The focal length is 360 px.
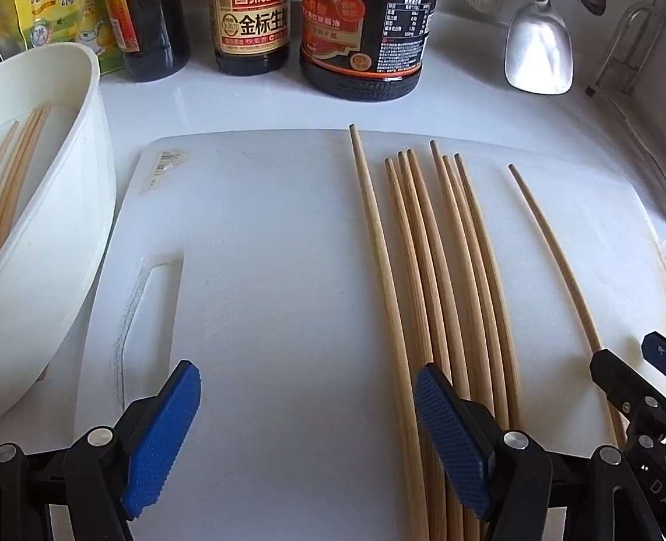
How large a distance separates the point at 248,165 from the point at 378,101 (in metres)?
0.124

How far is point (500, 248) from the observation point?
6.99 inches

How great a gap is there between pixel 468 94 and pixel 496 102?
0.095ft

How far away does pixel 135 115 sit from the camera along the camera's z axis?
23.2cm

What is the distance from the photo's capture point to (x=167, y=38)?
0.231m

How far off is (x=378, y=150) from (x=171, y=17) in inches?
8.30

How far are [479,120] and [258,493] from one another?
291 millimetres

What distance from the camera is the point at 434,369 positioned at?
0.110 meters

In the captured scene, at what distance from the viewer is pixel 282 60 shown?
0.263m

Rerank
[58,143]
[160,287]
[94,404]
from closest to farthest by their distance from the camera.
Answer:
[94,404], [160,287], [58,143]

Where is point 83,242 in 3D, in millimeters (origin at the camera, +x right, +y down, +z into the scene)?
(-113, -13, 134)

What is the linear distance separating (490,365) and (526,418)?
0.032m

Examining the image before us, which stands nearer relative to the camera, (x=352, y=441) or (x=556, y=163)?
(x=352, y=441)

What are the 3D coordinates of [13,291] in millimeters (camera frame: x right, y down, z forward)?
(-113, 7, 90)

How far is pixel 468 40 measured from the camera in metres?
0.313

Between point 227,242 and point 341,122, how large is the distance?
12.8cm

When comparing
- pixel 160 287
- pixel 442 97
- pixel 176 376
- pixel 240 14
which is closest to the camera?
pixel 176 376

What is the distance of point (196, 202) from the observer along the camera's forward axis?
177mm

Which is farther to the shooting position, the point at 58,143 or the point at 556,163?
the point at 556,163

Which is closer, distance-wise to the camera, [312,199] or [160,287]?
[160,287]

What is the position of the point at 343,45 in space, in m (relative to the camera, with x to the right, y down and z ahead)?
(0.009, -0.154, 0.211)

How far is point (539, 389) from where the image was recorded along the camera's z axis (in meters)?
0.142

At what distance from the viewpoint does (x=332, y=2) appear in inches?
7.28
